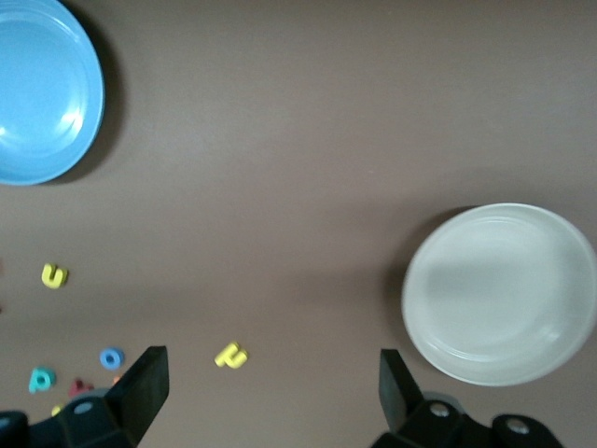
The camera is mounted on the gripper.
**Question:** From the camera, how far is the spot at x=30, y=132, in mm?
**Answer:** Its depth is about 385 millimeters.

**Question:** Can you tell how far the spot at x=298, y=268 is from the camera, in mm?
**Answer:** Maybe 403 millimeters.

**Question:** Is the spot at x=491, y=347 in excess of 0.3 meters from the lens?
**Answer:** Yes

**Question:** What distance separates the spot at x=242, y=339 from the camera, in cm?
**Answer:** Depth: 42.2 centimeters.

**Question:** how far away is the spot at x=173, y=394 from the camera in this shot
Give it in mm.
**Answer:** That's 440 millimeters.

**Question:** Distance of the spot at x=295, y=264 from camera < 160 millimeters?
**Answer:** No

